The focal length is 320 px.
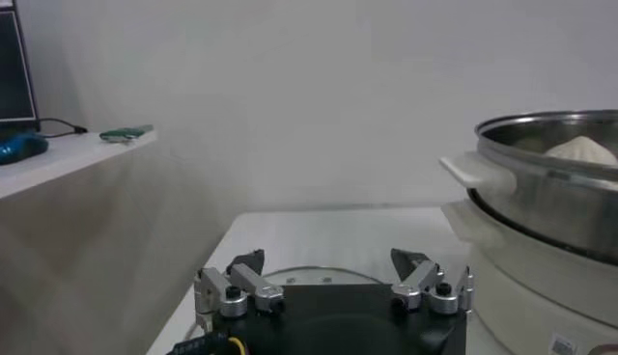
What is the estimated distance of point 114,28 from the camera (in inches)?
25.41

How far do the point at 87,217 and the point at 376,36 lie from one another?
31.28 inches

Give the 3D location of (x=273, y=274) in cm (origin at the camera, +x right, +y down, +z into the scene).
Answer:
(-5.8, 14.2, 48.1)

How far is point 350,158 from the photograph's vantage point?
0.674 metres

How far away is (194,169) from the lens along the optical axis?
718mm

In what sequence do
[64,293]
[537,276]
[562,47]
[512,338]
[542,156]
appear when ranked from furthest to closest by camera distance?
[64,293] > [562,47] > [512,338] > [537,276] > [542,156]

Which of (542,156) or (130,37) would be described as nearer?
(542,156)

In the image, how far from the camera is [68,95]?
2.291 feet

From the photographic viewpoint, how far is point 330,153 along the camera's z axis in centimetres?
67.5

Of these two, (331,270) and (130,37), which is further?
(130,37)

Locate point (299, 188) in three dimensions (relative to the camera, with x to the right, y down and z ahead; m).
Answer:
(-0.027, 0.018, 0.706)

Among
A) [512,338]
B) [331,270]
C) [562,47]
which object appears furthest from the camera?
[562,47]

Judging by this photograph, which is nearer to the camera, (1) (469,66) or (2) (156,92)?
(1) (469,66)

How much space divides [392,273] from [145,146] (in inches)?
23.34

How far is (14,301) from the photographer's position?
2.935 feet

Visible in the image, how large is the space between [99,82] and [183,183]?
0.279 metres

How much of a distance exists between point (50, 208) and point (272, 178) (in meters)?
0.579

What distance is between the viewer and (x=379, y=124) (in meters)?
0.646

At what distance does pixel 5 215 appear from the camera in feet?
2.645

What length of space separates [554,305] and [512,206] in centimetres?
8.9

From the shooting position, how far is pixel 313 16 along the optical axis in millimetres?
597

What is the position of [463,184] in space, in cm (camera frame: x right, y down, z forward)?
(14.0, 0.4, 29.2)

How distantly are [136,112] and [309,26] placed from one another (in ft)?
1.366
